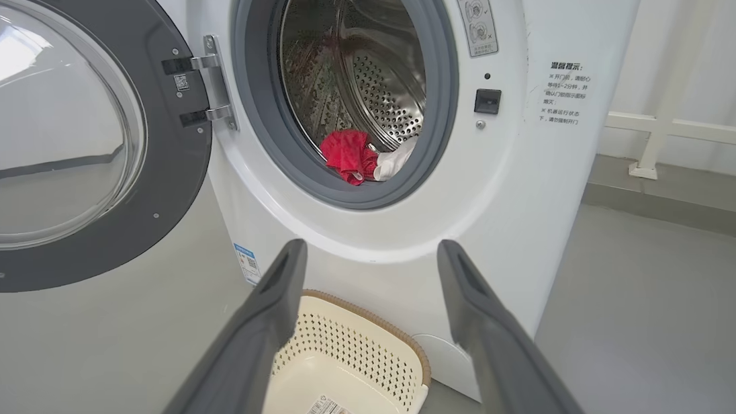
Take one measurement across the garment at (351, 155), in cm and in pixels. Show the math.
True size ≈ 8.0 cm
Edges: (327, 166), (368, 148)
Size in the image = √((368 − 327)² + (166 − 148)²) = 45 px
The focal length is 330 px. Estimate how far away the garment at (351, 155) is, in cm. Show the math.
Distance from the camera = focal length × true size / size in the image = 330 × 8.0 / 45 = 58.7 cm
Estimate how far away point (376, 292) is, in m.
0.51
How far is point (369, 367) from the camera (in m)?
0.54
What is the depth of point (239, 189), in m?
0.59
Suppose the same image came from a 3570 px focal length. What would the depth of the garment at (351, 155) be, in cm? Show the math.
Distance from the camera = focal length × true size / size in the image = 3570 × 8.0 / 45 = 634.7 cm
